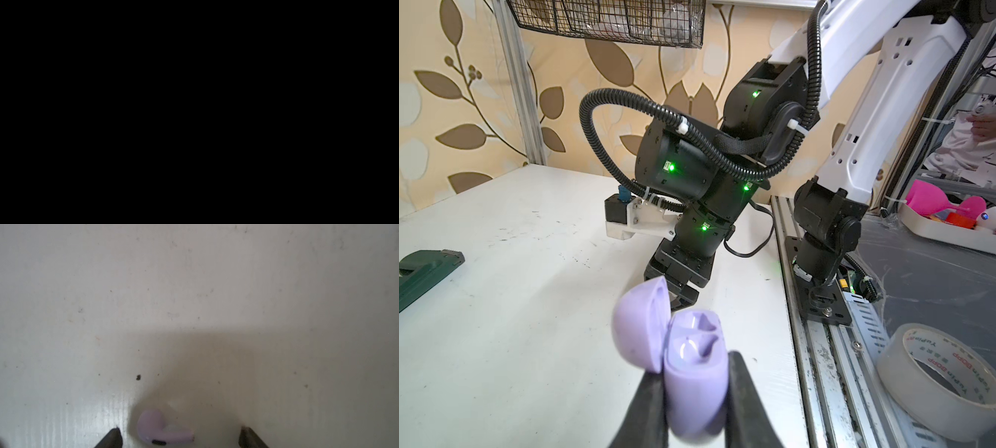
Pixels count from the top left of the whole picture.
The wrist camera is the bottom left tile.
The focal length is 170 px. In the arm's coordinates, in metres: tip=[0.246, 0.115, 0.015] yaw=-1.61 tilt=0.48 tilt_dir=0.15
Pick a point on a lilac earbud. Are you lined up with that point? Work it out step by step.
Lilac earbud: at (155, 427)
Spot straight below the gripper: (179, 431)
Error right in the picture ≈ -0.014 m
Error up in the picture ≈ 0.002 m
Picture right, in the arm's axes = (cos(yaw), sin(yaw)) = (cos(-1.61), sin(-1.61)) = (-0.039, -0.999)
Picture up, in the arm's axes = (-sin(yaw), cos(yaw)) = (0.999, -0.039)
Move = error right · picture right + error up · picture up = -0.014 · (-0.039, -0.999) + 0.002 · (0.999, -0.039) = (0.003, 0.014) m
Goal = tip + move = (0.246, 0.115) + (0.003, 0.014) = (0.249, 0.129) m
Distance to move = √(0.003² + 0.014²) = 0.014 m
Lined up (within 0.02 m)? 0.014 < 0.02, so yes
